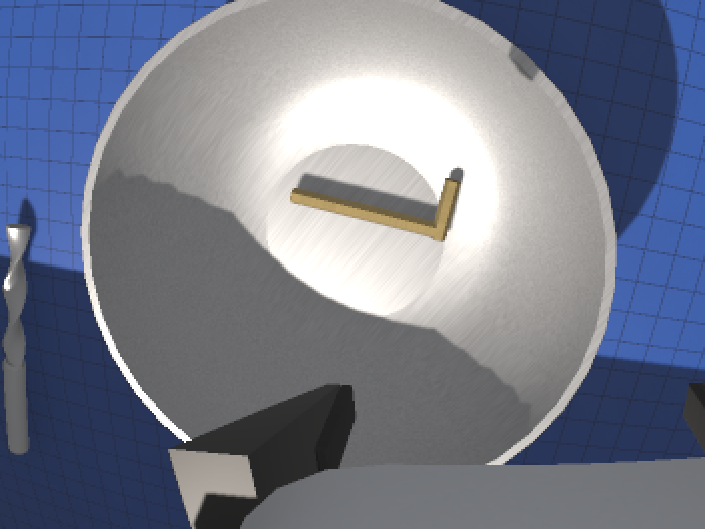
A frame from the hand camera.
- the hex key at (387, 217) distance from lens: 20.1 centimeters
- the bowl at (331, 287) distance from lens: 21.8 centimeters
- the spot at (511, 409) distance from lens: 18.6 centimeters
